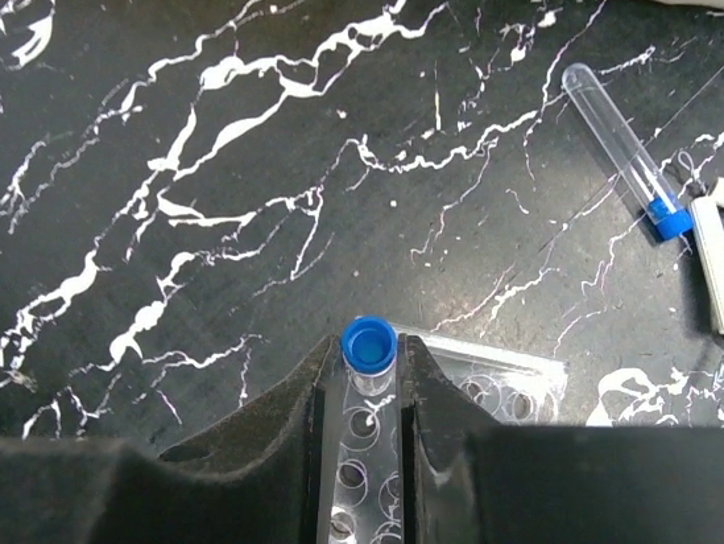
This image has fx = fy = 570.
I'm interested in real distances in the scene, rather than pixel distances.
what is distance between the spot at pixel x=561, y=49 and the spot at pixel x=693, y=110
63 millimeters
Checking: how far is the spot at pixel x=693, y=110 from my camera right now?
238 millimeters
Depth of the spot at pixel x=70, y=17 from the viewer?
270 millimeters
depth of the spot at pixel x=351, y=188
243 millimeters
Is the spot at pixel x=129, y=375 out past 500 millimeters from the camera? (Y/N)
N
distance from the spot at pixel x=335, y=137 to the spot at pixel x=70, y=17?
137 millimeters
What's the camera's distance to the spot at pixel x=561, y=49?
248 millimeters
